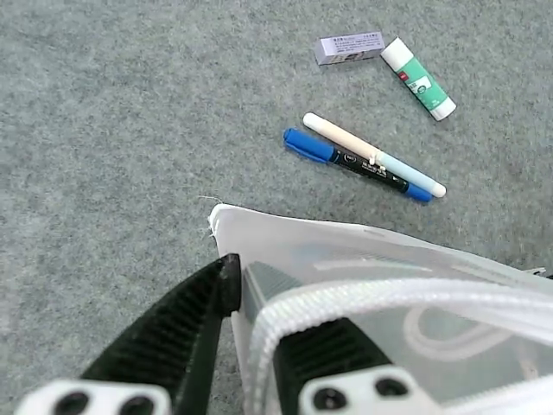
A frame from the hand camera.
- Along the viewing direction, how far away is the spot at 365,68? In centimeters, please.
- Somewhere near 31.9 cm.
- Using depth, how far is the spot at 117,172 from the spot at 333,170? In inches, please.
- The distance is about 6.2 in.
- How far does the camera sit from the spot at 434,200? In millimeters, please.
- Looks like 328 mm.
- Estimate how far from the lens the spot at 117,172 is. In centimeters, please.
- 25.6 cm.
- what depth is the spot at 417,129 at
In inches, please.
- It's 12.9 in away.
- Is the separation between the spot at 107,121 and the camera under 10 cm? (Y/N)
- N.
